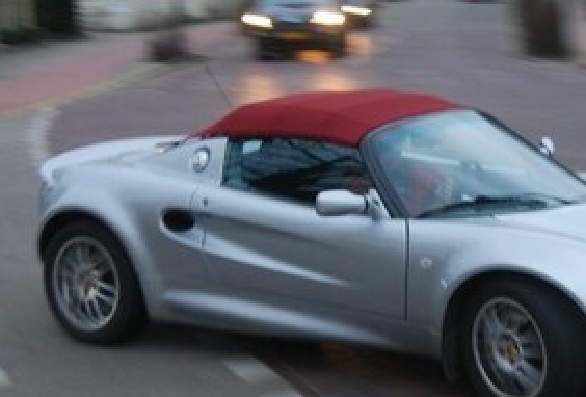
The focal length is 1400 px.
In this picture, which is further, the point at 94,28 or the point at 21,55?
the point at 94,28

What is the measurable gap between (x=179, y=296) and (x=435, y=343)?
4.80 ft

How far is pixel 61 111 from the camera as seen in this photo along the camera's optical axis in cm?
1971

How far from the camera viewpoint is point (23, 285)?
8.73 meters

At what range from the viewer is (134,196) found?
23.1 feet

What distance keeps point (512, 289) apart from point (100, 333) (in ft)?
7.93

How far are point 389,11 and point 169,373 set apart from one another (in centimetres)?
5150

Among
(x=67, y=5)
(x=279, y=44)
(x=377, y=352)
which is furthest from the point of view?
(x=67, y=5)

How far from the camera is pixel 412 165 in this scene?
641 cm

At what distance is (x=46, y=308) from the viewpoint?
320 inches

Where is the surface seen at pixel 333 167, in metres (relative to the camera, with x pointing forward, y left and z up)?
(6.48, -0.19, 0.14)

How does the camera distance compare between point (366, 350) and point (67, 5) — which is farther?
point (67, 5)

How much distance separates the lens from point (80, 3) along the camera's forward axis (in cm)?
3779

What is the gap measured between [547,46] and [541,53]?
18 centimetres

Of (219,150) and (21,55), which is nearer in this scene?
(219,150)

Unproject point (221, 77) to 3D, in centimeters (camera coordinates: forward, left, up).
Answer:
(2432, 123, 208)

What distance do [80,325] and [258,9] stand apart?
21.9 meters

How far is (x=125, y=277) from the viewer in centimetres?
705

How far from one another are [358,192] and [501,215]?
661 millimetres

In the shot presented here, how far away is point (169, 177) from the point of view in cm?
703

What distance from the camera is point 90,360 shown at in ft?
23.0

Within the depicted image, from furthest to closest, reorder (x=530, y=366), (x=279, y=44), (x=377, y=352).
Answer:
(x=279, y=44) > (x=377, y=352) > (x=530, y=366)

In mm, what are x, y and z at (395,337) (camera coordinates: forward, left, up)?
(6138, -452, -612)
